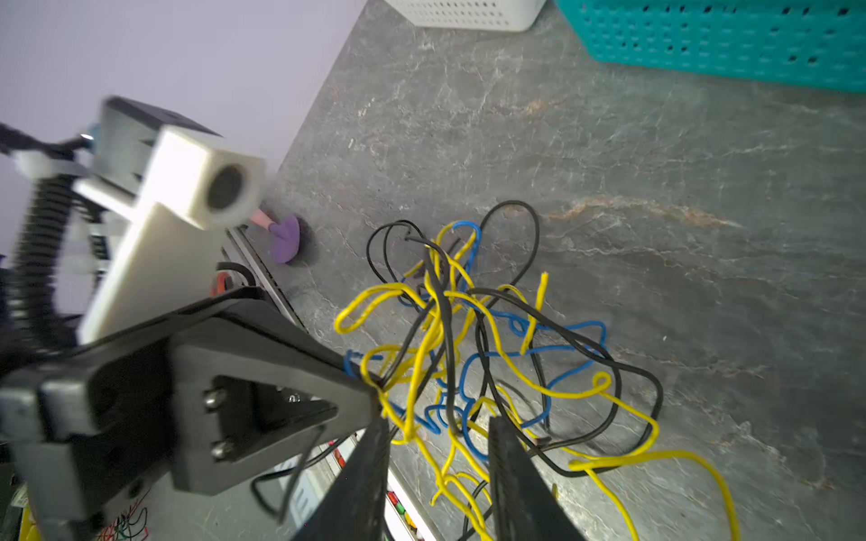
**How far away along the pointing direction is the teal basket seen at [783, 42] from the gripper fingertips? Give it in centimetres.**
About 13.4 centimetres, forward only.

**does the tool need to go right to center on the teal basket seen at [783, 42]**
yes

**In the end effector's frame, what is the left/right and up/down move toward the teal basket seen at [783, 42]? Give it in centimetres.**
It's 19.1 centimetres right and 11.3 centimetres up.

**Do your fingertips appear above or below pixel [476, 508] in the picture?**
In the picture, the fingertips are above pixel [476, 508].

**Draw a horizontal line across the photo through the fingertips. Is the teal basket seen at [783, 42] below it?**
No.

